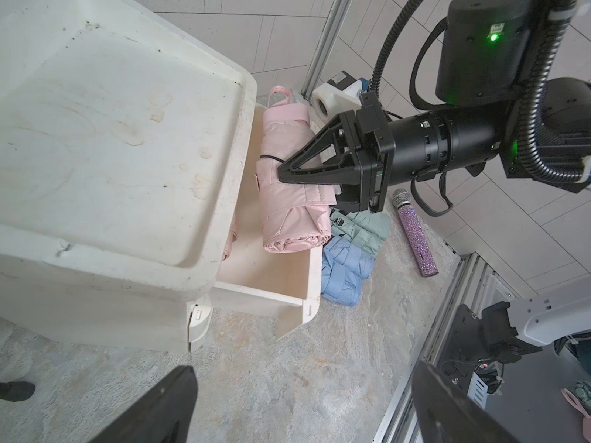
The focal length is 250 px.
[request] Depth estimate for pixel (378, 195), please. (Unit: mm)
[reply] 250
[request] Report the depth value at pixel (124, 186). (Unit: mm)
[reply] 197
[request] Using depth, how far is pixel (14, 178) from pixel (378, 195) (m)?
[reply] 0.281
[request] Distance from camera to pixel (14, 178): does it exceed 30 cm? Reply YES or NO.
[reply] NO
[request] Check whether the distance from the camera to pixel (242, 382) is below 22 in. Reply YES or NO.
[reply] YES
